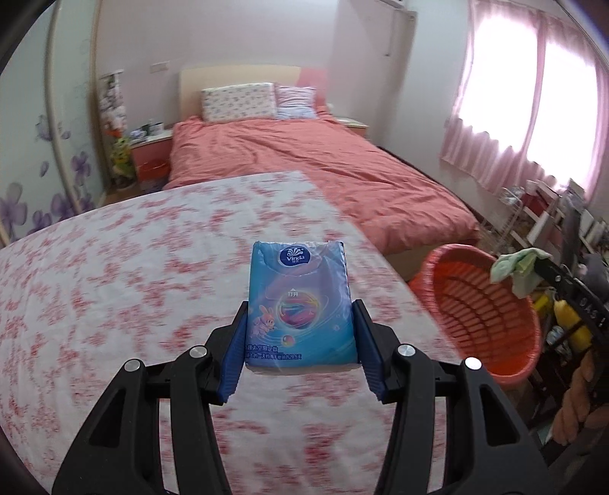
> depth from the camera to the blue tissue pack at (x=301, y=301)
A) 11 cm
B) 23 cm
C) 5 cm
A)
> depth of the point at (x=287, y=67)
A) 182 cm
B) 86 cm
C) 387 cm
A)
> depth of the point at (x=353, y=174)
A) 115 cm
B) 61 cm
A)
